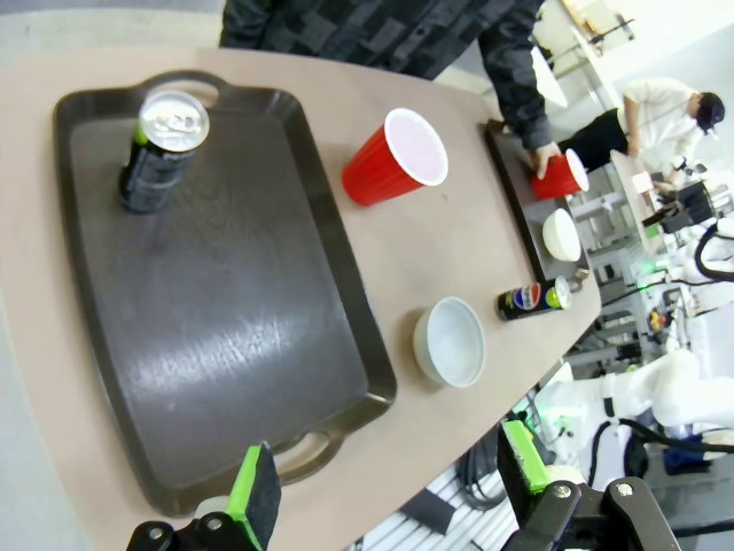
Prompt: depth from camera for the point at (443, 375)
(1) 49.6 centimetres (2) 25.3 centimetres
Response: 1

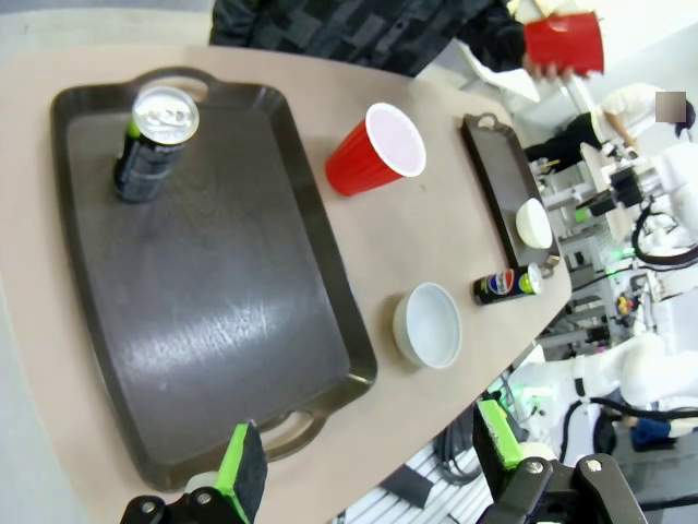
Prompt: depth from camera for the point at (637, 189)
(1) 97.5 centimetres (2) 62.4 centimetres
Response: 2

